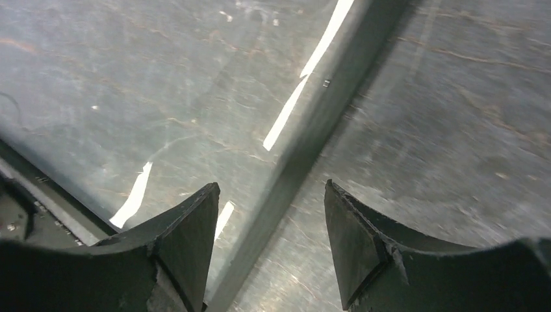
depth to pixel (500, 147) - 0.139 m
depth to pixel (188, 73) - 0.197 m
depth to pixel (459, 123) - 0.143 m
depth to pixel (357, 209) - 0.103 m
depth to pixel (181, 259) - 0.088 m
depth to pixel (19, 146) - 0.303 m
pixel (67, 46) camera depth - 0.235 m
